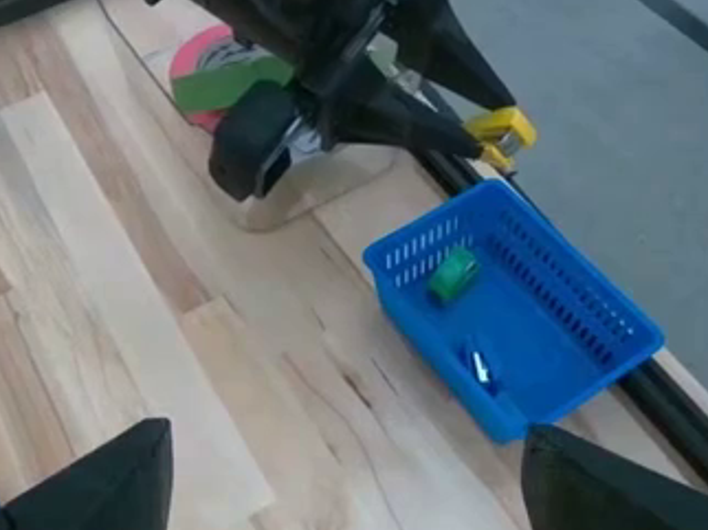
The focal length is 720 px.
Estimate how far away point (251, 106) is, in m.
0.326
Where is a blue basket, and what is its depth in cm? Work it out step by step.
Position in the image: (561, 335)
Opposite edges: (433, 366), (572, 248)
Size in the image = √((572 - 433)² + (366 - 248)²) = 182 px
Real size ≈ 11.8 cm
Distance = focal length × real size / size in the image = 720 × 11.8 / 182 = 46.7 cm
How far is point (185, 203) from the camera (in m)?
0.552
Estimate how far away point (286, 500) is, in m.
0.434
